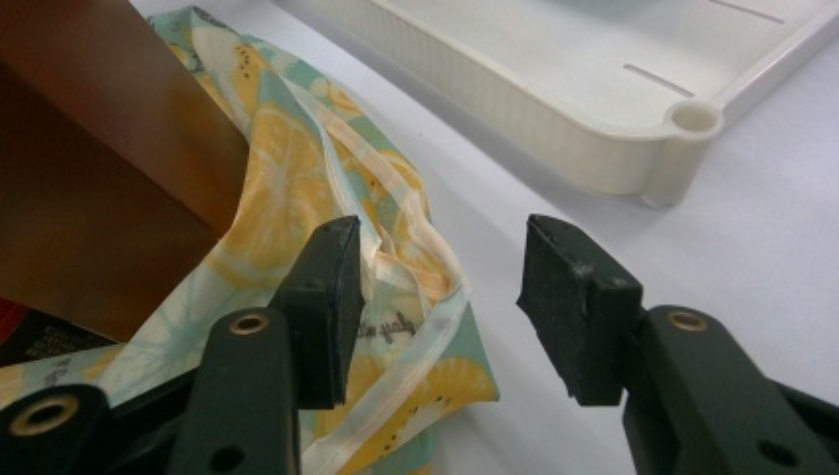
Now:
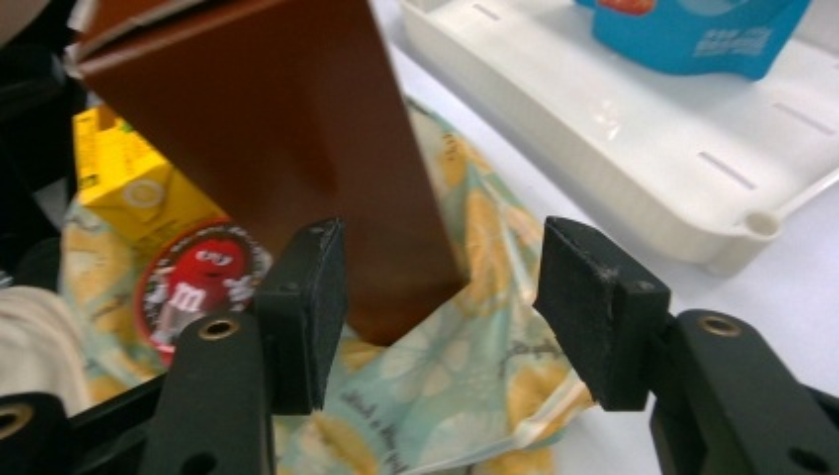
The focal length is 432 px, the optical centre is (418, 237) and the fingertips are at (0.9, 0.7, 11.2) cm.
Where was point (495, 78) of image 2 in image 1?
[372, 10]
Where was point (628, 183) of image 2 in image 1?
[537, 107]
